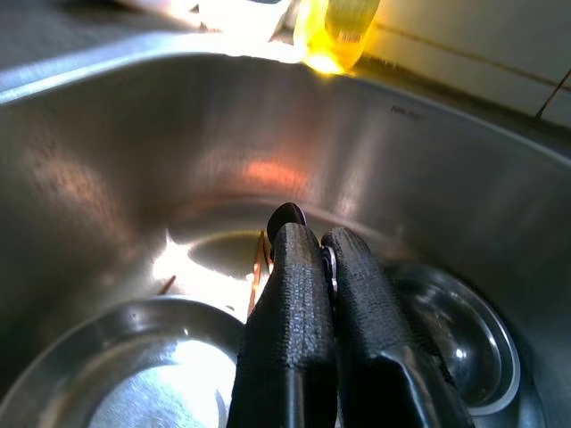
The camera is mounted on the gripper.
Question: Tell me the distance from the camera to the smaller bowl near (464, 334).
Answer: approx. 37.8 centimetres

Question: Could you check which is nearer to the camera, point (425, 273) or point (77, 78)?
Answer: point (77, 78)

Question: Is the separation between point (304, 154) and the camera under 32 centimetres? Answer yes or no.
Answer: no

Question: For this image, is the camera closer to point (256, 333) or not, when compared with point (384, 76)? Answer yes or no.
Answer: yes

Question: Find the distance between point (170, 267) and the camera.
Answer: approx. 38.5 centimetres

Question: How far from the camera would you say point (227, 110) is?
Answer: approx. 35.3 centimetres

